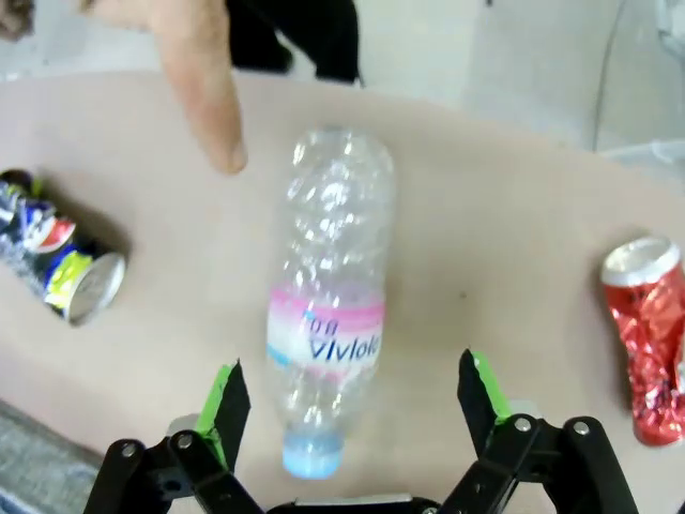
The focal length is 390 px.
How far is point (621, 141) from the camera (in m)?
0.952
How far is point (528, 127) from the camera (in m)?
0.975
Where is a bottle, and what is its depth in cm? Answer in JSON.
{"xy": [329, 321], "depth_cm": 15.7}
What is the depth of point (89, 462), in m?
0.235
